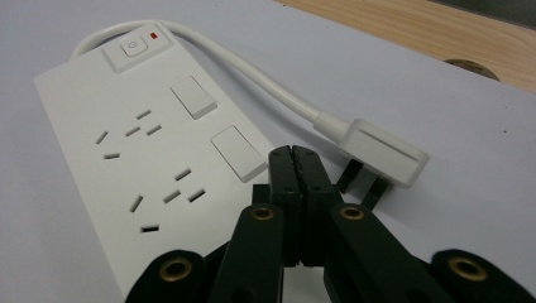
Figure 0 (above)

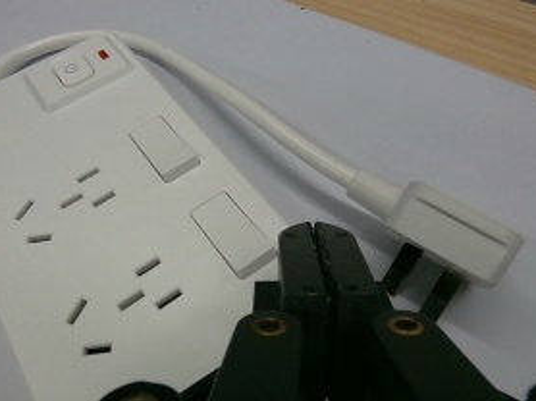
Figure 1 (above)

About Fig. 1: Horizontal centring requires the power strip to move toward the right.
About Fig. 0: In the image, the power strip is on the left.
